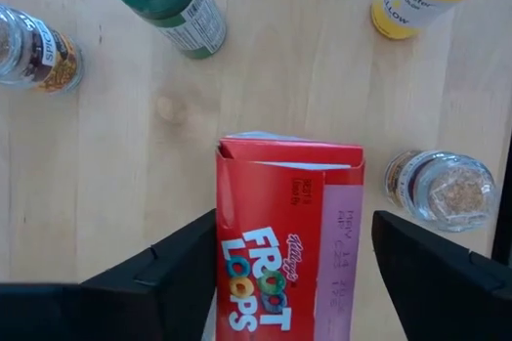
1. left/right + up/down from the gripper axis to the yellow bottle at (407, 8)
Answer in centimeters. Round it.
In the gripper frame, pointing the fingers straight at the yellow bottle at (407, 8) calls for a shift of 6 cm to the right and 8 cm up.
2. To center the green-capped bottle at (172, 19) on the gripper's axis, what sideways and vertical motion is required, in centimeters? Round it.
It's 5 cm to the left and 7 cm up in the gripper's frame.
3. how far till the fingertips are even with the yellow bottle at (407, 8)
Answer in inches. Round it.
I'd say 3 in.
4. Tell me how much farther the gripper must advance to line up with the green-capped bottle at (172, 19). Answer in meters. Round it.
0.05 m along the approach axis.
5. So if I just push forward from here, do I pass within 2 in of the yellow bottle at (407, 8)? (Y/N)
N
